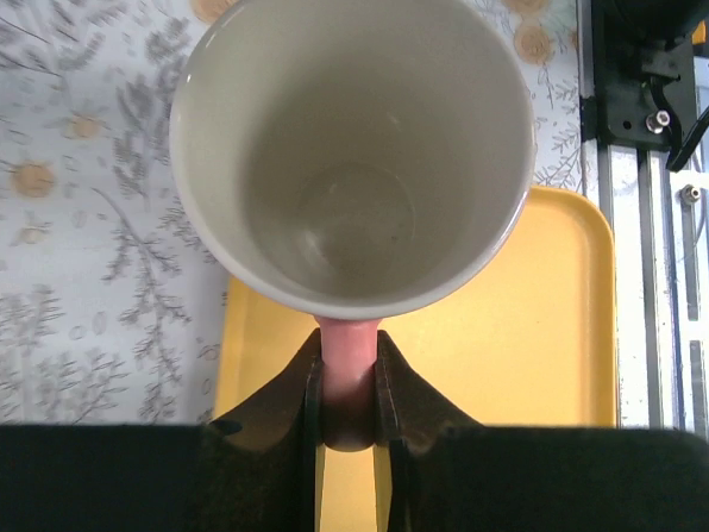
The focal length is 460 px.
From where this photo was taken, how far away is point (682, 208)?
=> 303 mm
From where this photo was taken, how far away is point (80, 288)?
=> 237 mm
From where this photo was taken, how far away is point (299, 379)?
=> 100 mm
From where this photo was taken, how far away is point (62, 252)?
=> 239 mm
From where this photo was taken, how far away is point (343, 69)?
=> 123 mm
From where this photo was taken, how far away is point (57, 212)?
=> 242 mm
